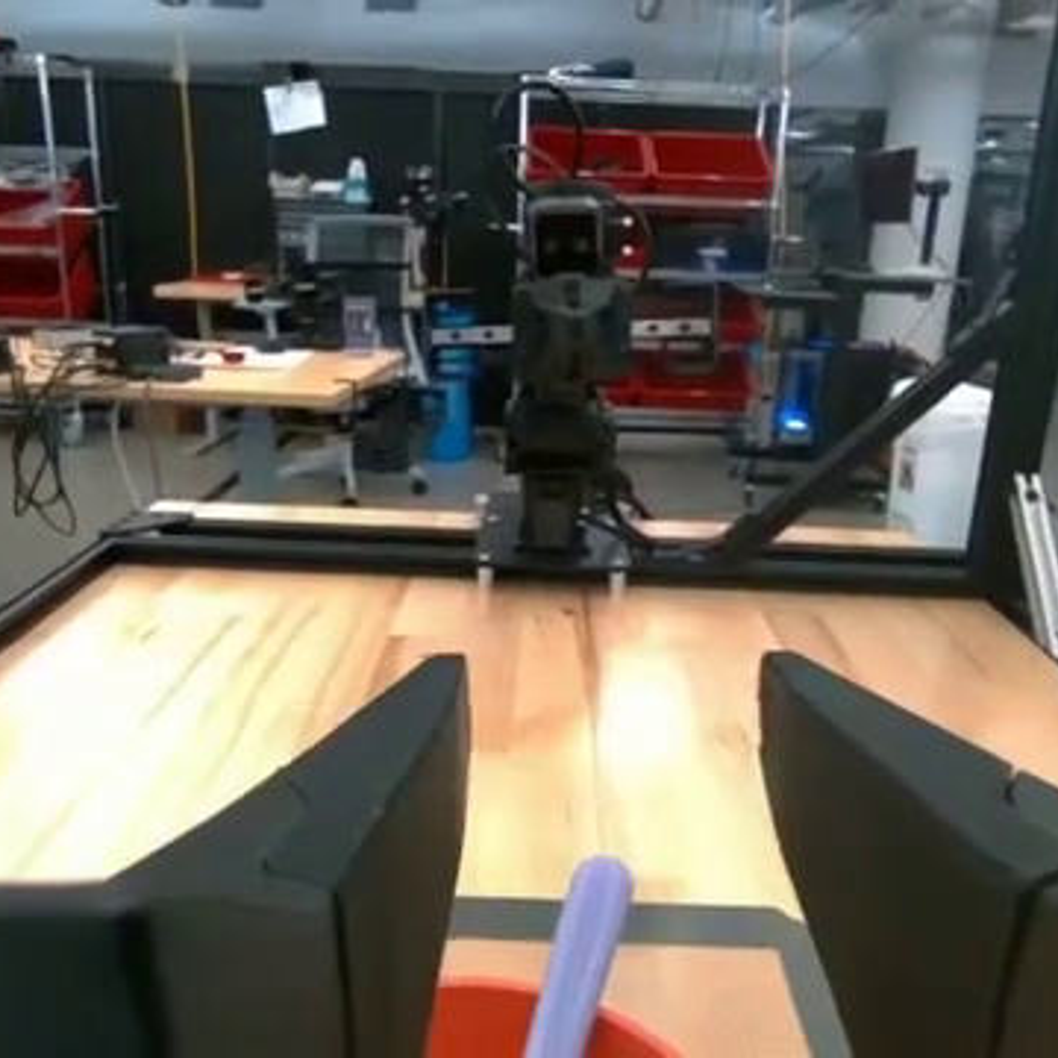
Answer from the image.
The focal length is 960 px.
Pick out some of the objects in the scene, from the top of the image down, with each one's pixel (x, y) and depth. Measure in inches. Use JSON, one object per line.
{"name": "white paper sheet", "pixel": [292, 107], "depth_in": 176.4}
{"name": "red storage bin", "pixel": [680, 163], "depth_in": 172.6}
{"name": "black computer monitor", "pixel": [886, 177], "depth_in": 152.9}
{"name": "purple marker", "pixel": [589, 933], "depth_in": 10.6}

